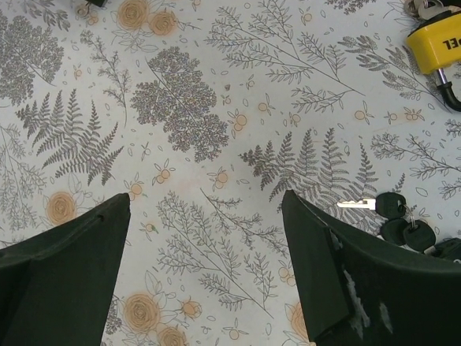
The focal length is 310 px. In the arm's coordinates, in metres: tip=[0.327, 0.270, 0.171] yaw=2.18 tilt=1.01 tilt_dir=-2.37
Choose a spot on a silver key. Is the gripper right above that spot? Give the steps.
Silver key: at (365, 203)
Spot straight below the gripper: (250, 198)
Gap right in the image ≈ 0.102 m
Gap up in the image ≈ -0.004 m
Image right, in the arm's axes = (cos(yaw), sin(yaw)) = (cos(2.18), sin(2.18)) = (-0.572, 0.820)
Image up, in the arm's axes = (-sin(yaw), cos(yaw)) = (-0.820, -0.572)
Move = gap right · image right + gap up · image up = 0.102 · (-0.572, 0.820) + (-0.004) · (-0.820, -0.572) = (-0.055, 0.086) m
Goal = tip + move = (0.327, 0.270) + (-0.055, 0.086) = (0.272, 0.356) m
Length of the move = √((-0.055)² + 0.086²) = 0.102 m
Lined up (within 0.02 m)? 0.102 ≥ 0.02, so no
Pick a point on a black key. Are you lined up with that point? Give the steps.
Black key: at (419, 237)
Spot straight below the gripper: (250, 198)
Gap right in the image ≈ 0.138 m
Gap up in the image ≈ -0.031 m
Image right, in the arm's axes = (cos(yaw), sin(yaw)) = (cos(2.18), sin(2.18)) = (-0.572, 0.820)
Image up, in the arm's axes = (-sin(yaw), cos(yaw)) = (-0.820, -0.572)
Move = gap right · image right + gap up · image up = 0.138 · (-0.572, 0.820) + (-0.031) · (-0.820, -0.572) = (-0.054, 0.131) m
Goal = tip + move = (0.327, 0.270) + (-0.054, 0.131) = (0.273, 0.401) m
Length of the move = √((-0.054)² + 0.131²) = 0.142 m
Lined up (within 0.02 m)? 0.142 ≥ 0.02, so no
